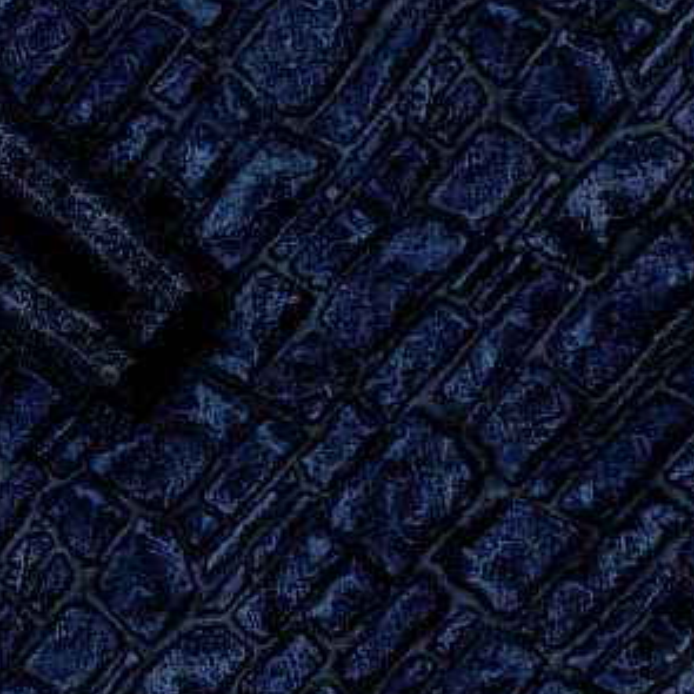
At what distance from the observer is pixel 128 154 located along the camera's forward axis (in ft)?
14.8

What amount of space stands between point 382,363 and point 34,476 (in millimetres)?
2105

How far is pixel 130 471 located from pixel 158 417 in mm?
354

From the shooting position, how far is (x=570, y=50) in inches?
185

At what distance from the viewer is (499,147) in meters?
4.58

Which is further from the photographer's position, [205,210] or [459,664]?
[205,210]

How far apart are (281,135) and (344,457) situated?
1.86 meters

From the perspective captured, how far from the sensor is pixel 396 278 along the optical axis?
4.42 meters

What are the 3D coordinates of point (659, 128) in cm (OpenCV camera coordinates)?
(158, -109, 463)

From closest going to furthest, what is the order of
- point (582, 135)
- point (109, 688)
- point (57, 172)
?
point (109, 688) → point (57, 172) → point (582, 135)

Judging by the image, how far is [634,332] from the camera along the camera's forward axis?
4.42 m

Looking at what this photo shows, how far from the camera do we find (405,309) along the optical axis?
4390 millimetres

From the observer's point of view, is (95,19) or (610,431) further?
(95,19)

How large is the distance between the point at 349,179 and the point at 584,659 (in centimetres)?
290

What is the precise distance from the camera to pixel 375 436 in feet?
13.9

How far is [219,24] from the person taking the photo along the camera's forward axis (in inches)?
183

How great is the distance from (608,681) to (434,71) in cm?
343

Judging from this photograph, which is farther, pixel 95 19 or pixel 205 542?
pixel 95 19

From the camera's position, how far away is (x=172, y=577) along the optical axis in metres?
4.04

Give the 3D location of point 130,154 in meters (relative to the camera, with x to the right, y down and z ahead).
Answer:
(-1.29, -1.11, 4.50)

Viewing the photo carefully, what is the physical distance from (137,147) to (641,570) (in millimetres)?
3638

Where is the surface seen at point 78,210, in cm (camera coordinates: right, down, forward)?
(-150, -75, 418)

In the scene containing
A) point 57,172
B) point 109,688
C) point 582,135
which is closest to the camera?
point 109,688
